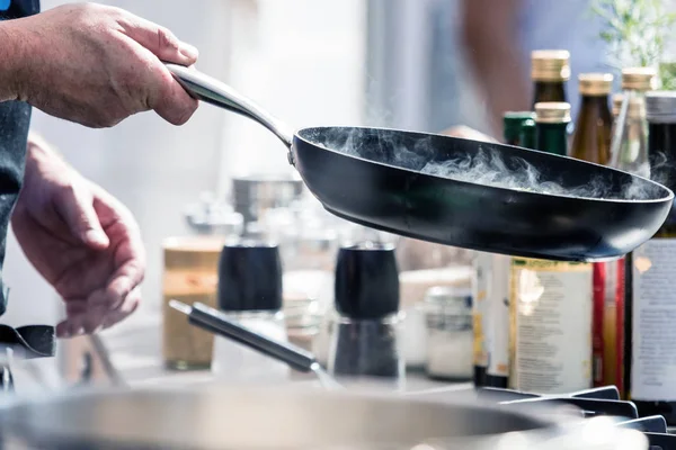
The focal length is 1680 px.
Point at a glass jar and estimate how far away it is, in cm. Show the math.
Location: (450, 333)
Edges: (447, 287), (451, 379)
Apparent span = √((451 − 447)² + (379 − 287)²) = 92 px
Real span ≈ 9.3 cm
Depth = focal length × real span / apparent span = 1680 × 9.3 / 92 = 169.8 cm
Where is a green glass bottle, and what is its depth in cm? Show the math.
Location: (551, 298)
Edges: (549, 393), (551, 102)
Apparent span = √((551 − 549)² + (393 − 102)²) = 291 px
Real span ≈ 25.6 cm
Depth = focal length × real span / apparent span = 1680 × 25.6 / 291 = 147.8 cm
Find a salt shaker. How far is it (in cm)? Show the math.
Location: (367, 315)
Edges: (365, 243), (368, 379)
Apparent span = √((368 − 365)² + (379 − 243)²) = 136 px
Real span ≈ 13.0 cm
Depth = focal length × real span / apparent span = 1680 × 13.0 / 136 = 160.6 cm
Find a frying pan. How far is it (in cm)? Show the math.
Location: (455, 204)
Edges: (167, 64), (649, 235)
Apparent span = √((649 − 167)² + (235 − 64)²) = 511 px
Real span ≈ 36.2 cm
Depth = focal length × real span / apparent span = 1680 × 36.2 / 511 = 119.0 cm
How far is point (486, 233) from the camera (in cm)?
117.9
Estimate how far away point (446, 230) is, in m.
1.185
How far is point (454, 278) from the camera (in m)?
1.813
